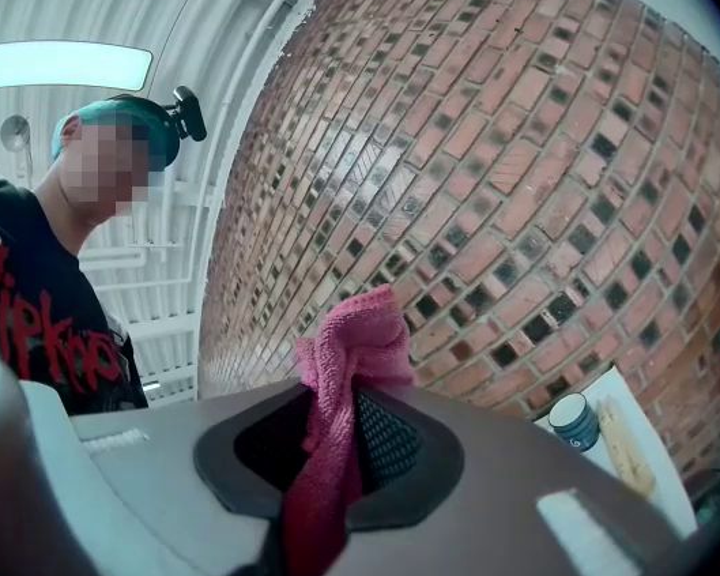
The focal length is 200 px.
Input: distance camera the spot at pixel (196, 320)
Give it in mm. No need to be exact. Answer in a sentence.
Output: From the lens, the spot at pixel (196, 320) is about 1919 millimeters away.
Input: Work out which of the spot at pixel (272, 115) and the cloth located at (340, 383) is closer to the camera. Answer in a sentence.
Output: Weighing the spot at pixel (272, 115) against the cloth located at (340, 383) for camera distance, the nearer is the cloth located at (340, 383).
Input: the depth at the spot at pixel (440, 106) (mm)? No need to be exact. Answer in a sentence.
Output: The z-distance from the camera to the spot at pixel (440, 106) is 364 millimeters.
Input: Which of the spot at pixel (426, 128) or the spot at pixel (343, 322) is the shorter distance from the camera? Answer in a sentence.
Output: Of the spot at pixel (426, 128) and the spot at pixel (343, 322), the lower depth value goes to the spot at pixel (343, 322).
